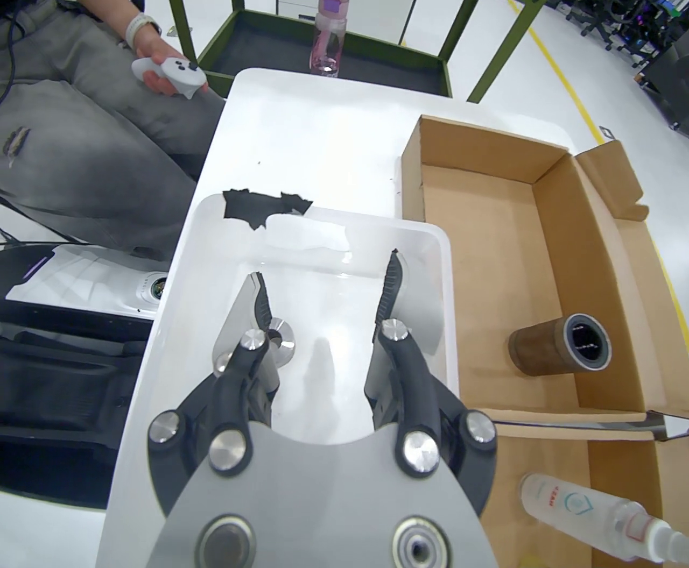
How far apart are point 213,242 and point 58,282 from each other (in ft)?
1.591

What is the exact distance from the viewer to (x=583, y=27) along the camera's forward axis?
2.562m

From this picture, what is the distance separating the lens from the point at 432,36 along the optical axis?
1799 millimetres

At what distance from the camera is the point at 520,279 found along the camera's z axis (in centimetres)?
31.1

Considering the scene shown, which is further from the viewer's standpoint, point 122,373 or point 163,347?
point 122,373

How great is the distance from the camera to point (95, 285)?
18.61 inches

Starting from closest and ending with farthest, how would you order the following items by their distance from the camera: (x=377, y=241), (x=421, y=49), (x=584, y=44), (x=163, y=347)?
(x=163, y=347) → (x=377, y=241) → (x=421, y=49) → (x=584, y=44)

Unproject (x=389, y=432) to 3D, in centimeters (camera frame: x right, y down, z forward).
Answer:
(1.3, 3.9, 6.2)

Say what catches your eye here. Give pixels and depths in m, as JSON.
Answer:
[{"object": "white tray", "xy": [208, 269], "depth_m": 0.230}]

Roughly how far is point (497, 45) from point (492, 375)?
273.3cm

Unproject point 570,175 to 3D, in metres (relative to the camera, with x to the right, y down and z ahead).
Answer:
(0.307, -0.129, 0.313)

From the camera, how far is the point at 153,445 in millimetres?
64

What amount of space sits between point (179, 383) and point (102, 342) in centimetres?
55.3

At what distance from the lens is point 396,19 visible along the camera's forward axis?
141.5cm

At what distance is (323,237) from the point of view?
0.758 feet

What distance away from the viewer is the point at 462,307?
0.289m

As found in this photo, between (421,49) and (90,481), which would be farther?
(421,49)

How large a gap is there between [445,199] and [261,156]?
25.5cm
